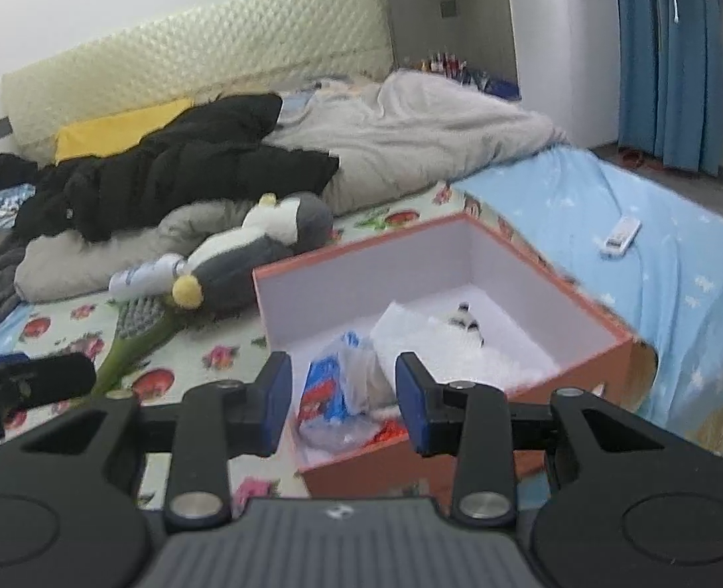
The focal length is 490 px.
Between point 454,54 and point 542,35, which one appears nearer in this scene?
point 542,35

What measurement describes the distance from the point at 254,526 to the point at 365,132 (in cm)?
120.2

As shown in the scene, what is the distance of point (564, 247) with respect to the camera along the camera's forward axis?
76.7cm

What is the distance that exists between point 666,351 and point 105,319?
2.891 feet

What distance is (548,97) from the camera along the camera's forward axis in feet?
6.895

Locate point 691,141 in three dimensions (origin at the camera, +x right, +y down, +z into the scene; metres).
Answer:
(1.664, -0.713, 1.975)

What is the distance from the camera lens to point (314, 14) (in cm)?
196.5

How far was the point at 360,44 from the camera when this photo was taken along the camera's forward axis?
2.093 m

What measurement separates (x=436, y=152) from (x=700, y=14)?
5.734 feet

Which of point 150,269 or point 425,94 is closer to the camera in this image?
point 150,269

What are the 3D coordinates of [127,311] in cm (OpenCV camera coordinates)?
(-37.7, 3.5, 73.3)

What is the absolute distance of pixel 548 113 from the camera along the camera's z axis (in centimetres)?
214.3

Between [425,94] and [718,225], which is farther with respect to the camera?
[425,94]

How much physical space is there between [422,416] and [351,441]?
40.3 cm

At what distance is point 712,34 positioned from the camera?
1609 millimetres

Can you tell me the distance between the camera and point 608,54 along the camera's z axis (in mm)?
2105

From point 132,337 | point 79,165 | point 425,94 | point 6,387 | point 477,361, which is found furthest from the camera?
point 425,94

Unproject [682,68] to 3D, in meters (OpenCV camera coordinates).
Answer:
(1.563, -1.029, 1.808)

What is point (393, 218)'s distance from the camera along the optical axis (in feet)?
3.179

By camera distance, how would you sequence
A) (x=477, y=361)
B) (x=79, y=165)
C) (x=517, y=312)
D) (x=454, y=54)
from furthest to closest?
(x=454, y=54)
(x=79, y=165)
(x=517, y=312)
(x=477, y=361)

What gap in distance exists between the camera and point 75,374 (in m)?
0.172

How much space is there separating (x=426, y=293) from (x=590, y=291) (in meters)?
0.241

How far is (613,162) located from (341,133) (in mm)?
1869
